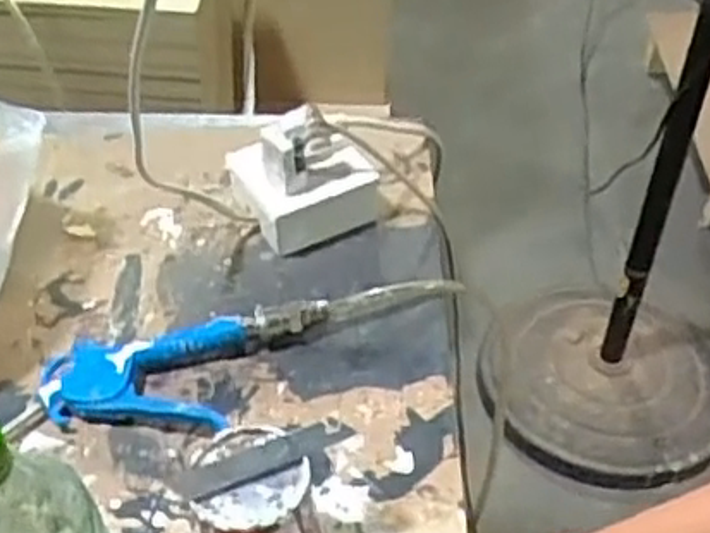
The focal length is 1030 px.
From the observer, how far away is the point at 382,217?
824mm

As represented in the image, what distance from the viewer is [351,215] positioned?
2.653ft

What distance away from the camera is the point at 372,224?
0.821 m

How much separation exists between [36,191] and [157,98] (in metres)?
0.516

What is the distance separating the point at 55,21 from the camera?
1296mm

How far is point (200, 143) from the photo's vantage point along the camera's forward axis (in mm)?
917

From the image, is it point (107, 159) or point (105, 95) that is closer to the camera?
point (107, 159)

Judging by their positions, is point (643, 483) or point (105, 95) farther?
point (643, 483)

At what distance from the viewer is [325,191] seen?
784mm

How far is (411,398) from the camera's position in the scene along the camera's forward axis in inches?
26.74

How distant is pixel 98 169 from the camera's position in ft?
3.030

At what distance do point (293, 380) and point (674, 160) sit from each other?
3.249ft

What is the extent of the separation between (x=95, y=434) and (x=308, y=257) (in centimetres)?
22.1

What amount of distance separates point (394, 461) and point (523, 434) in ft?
3.965

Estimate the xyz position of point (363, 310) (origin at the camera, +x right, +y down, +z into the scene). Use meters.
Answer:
(0.006, 0.031, 0.740)

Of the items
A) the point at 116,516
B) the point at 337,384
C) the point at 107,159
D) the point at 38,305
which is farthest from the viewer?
the point at 107,159

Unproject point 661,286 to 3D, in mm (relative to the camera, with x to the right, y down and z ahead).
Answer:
(648, 42, 2264)

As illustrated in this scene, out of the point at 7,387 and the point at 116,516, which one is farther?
the point at 7,387

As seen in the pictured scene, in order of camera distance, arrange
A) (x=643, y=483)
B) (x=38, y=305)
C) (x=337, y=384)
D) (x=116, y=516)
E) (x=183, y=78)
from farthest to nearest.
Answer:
(x=643, y=483), (x=183, y=78), (x=38, y=305), (x=337, y=384), (x=116, y=516)

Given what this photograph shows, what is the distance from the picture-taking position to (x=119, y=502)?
0.625 m

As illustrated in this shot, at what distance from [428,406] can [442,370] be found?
0.104 ft

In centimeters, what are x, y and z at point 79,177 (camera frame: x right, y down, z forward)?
(-24.7, -7.9, 90.9)

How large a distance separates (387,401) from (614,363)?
1264 mm
